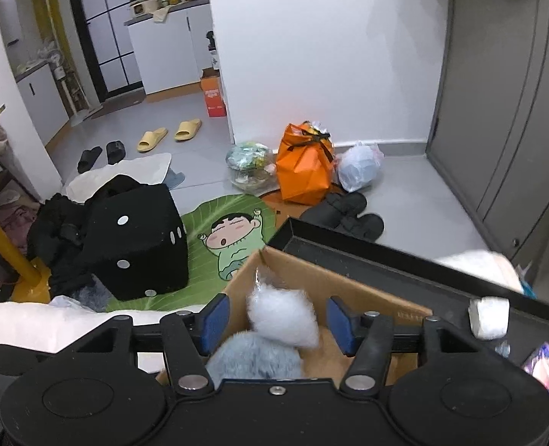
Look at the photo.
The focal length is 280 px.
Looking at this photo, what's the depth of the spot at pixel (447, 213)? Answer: 100.7 cm.
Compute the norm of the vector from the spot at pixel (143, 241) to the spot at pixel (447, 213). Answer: 109.9 cm.
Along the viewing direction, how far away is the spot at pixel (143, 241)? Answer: 71.7 cm.
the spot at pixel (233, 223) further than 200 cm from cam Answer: Nope.
